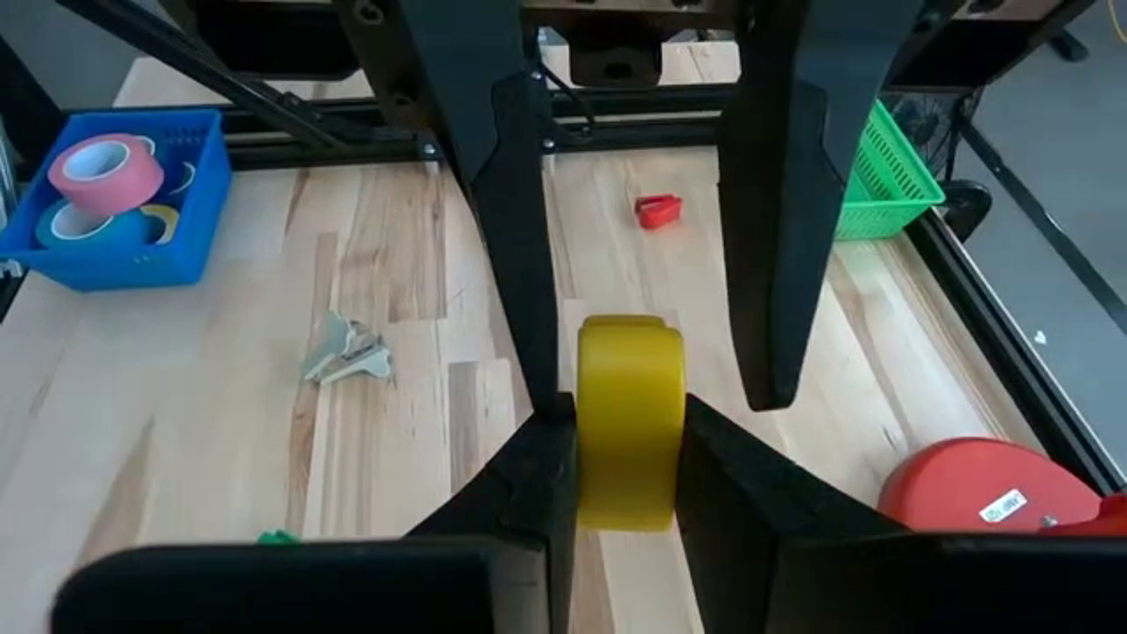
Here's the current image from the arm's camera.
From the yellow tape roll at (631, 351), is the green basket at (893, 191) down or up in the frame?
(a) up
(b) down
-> (a)
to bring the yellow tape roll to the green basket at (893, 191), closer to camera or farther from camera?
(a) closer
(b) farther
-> (b)
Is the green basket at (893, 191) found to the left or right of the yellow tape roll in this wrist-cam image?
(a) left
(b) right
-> (b)
